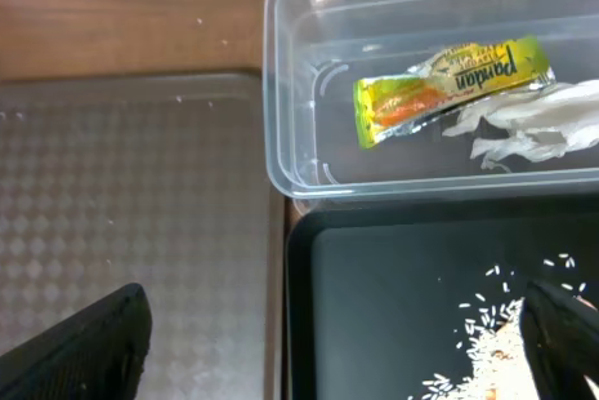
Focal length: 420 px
Relative to my gripper, is the yellow-green snack wrapper seen at (475,70) on the left or the right? right
Could you work out how far sideways the hand has to go to line up with the black tray seen at (387,263)? right by 4.1cm
Camera-to-yellow-green snack wrapper seen at (475,70) range? approximately 28.7cm
